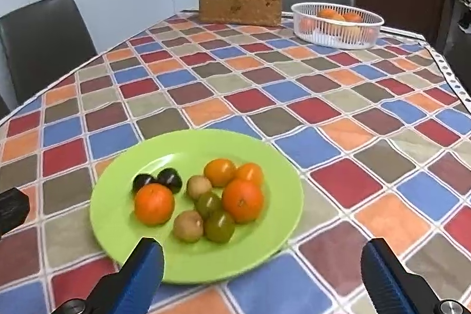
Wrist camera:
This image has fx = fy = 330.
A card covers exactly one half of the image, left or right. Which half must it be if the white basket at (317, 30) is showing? left
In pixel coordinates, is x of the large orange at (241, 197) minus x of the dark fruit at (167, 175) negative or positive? positive
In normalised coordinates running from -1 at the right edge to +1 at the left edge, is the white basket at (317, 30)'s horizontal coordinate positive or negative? negative
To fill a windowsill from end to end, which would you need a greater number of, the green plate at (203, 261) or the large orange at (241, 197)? the large orange
